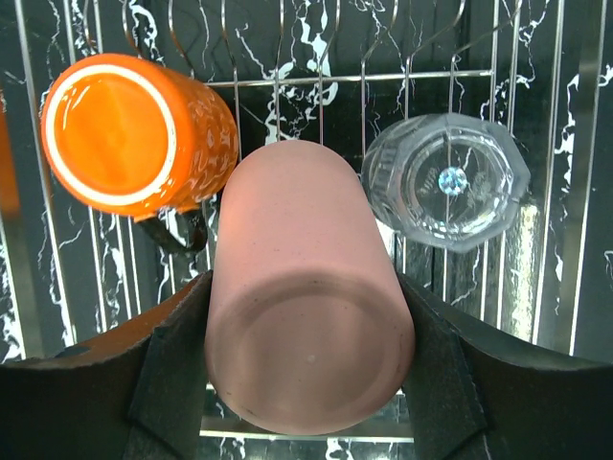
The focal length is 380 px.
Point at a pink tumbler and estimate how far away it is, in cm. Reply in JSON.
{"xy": [309, 344], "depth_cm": 10.4}
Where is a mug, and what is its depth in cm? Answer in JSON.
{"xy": [141, 139], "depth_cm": 19.0}
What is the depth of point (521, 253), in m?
0.295
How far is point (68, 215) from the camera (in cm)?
32.1
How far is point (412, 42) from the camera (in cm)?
27.5
